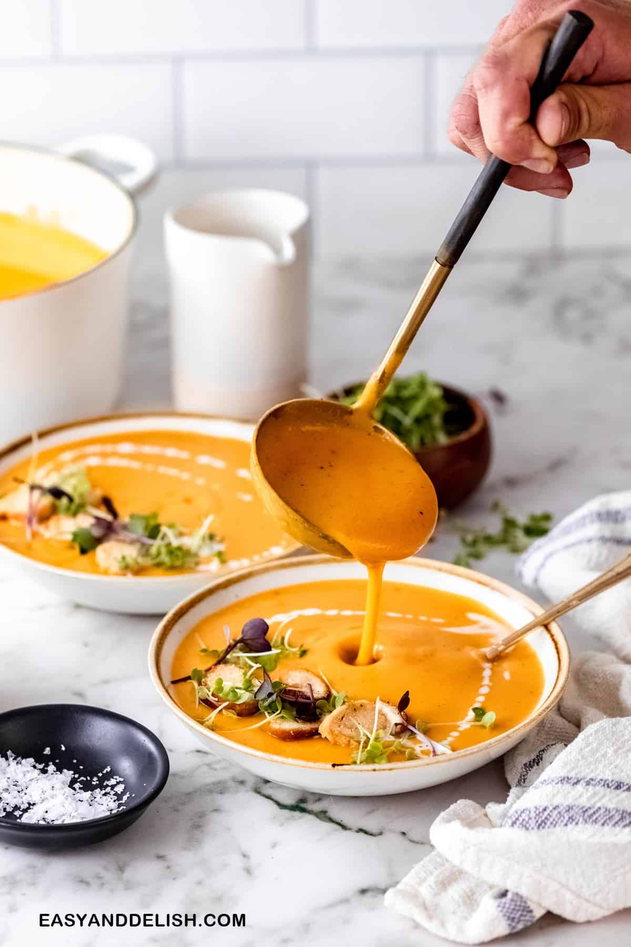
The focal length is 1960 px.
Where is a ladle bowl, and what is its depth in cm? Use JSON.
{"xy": [273, 437], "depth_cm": 90.8}
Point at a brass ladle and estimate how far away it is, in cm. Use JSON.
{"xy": [414, 317], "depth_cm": 88.6}
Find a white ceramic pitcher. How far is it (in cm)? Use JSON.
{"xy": [238, 300], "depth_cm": 114.2}
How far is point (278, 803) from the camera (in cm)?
87.4
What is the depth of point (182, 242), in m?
1.143
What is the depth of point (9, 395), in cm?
110.4
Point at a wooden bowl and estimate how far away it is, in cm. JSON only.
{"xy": [457, 452], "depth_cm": 108.6}
